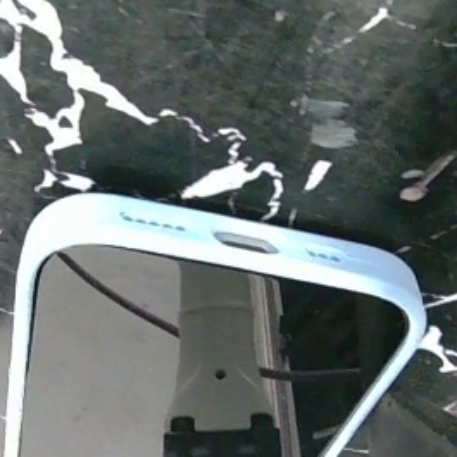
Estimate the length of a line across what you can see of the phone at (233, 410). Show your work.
Real size ~ 7.5 cm
Opposite edges: (9, 378), (357, 428)
Apparent size = sqrt((357 - 9)**2 + (428 - 378)**2) = 352 px
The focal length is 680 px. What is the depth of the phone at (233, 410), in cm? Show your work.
Distance from the camera = focal length * real size / apparent size = 680 * 7.5 / 352 = 14.5 cm
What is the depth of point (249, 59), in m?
0.101
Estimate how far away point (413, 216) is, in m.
0.120
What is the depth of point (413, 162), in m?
0.112
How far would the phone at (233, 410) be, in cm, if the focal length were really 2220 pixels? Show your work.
Distance from the camera = focal length * real size / apparent size = 2220 * 7.5 / 352 = 47.3 cm
